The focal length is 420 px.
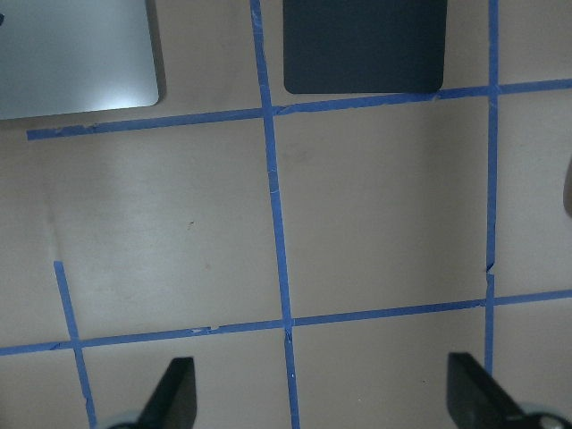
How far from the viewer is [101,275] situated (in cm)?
46.4

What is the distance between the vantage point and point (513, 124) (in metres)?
0.445

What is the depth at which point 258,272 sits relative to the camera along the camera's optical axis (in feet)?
1.538

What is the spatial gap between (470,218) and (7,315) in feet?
1.752

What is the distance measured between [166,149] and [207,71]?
0.092 metres

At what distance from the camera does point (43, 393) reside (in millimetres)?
491

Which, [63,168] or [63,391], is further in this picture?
[63,391]

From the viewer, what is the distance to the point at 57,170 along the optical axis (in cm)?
43.8

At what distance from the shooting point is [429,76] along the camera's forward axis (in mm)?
431

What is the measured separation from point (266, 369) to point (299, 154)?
257 mm

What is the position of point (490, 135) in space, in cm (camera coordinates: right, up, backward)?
(21.7, 8.5, -44.6)

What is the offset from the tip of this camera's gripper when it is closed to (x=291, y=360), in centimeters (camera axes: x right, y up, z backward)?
(-0.7, -11.6, -33.3)

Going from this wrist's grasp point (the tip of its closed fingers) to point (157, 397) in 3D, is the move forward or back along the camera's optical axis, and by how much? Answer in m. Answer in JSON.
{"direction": "back", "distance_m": 0.042}

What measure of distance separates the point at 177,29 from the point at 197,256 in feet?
0.775

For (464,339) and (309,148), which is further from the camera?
(464,339)

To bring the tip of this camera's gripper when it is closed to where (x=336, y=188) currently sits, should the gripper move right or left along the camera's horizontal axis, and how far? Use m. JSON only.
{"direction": "right", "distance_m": 0.041}

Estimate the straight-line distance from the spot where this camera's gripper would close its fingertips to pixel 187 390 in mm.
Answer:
51

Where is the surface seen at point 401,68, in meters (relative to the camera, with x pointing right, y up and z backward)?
(0.117, 0.151, -0.428)

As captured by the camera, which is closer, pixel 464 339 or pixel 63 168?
pixel 63 168

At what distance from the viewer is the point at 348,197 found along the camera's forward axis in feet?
1.492

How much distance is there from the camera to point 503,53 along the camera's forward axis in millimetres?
429

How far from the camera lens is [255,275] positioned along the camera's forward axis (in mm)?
470

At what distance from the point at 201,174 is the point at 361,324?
0.251 metres

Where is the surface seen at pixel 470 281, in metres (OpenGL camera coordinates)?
(0.211, -0.077, -0.480)

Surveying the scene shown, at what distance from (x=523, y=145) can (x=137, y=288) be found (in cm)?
45.3
